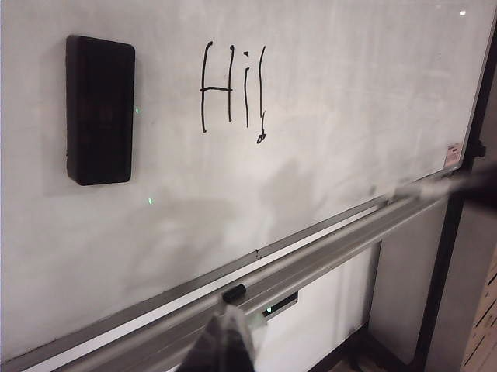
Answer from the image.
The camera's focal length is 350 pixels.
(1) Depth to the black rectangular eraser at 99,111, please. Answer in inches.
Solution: Somewhere near 12.0 in.
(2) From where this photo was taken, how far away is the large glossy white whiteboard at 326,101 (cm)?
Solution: Roughly 54.5 cm.
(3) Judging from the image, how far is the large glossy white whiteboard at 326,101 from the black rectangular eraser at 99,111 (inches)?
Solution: Roughly 13.7 in.
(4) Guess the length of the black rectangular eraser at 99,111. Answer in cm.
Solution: 12.5 cm end to end.
